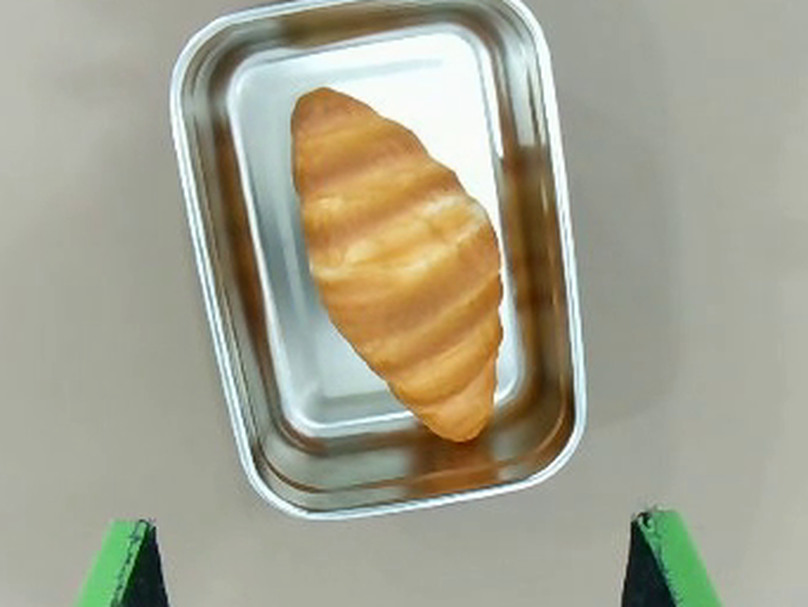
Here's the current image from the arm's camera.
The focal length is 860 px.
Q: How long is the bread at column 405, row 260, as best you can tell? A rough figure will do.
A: The actual length of the bread at column 405, row 260 is close to 12 centimetres.
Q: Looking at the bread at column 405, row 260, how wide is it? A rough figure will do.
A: The real-world width of the bread at column 405, row 260 is close to 7 centimetres.
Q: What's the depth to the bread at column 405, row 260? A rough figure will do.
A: The bread at column 405, row 260 sits 30 centimetres from the camera.
